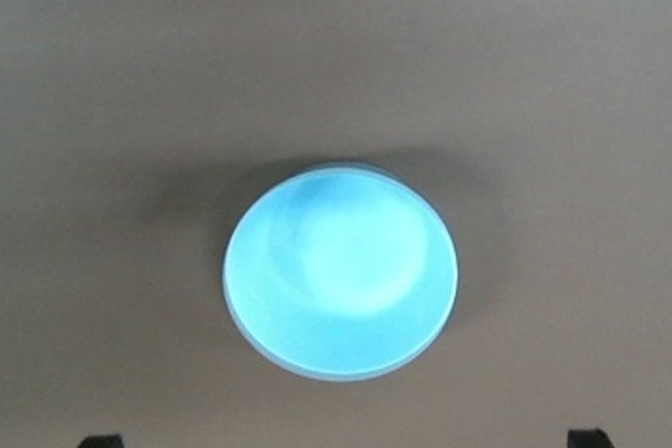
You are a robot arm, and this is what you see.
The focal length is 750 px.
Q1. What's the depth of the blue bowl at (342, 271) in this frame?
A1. 43.0 cm.

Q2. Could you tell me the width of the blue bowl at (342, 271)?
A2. 11.9 cm.

